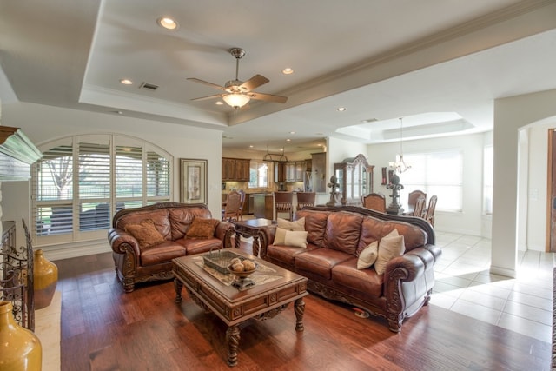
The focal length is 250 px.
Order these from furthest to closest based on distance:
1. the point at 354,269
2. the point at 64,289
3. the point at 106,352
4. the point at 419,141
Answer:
1. the point at 419,141
2. the point at 64,289
3. the point at 354,269
4. the point at 106,352

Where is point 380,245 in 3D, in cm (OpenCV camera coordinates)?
(113, 66, 279)

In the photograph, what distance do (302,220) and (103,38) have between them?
3.30 metres

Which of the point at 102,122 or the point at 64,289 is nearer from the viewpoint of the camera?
the point at 64,289

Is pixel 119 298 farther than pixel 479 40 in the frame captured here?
Yes

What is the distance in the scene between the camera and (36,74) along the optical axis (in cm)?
300

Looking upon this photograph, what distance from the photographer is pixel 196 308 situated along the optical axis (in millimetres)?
2832

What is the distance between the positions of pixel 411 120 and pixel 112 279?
6.76m

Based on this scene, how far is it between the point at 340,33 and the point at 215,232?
10.8 feet

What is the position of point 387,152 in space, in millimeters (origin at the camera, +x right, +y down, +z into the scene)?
(3547, -1074, 8219)

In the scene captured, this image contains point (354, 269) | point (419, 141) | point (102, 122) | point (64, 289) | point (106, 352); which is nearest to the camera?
point (106, 352)

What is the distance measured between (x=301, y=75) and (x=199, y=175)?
352 centimetres

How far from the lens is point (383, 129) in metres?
7.30

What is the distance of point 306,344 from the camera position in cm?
222

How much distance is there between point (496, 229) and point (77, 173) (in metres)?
7.09

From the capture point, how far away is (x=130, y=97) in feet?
14.7

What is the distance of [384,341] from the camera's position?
2.26 meters

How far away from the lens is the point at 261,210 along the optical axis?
26.7 feet

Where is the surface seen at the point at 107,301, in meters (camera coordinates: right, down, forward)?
(-2.01, 1.37, 2.97)

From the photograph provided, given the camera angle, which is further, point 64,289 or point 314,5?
point 64,289

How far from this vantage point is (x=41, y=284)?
2693mm

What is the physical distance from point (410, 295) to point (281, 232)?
1.80 m

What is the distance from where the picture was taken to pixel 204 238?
3992 mm
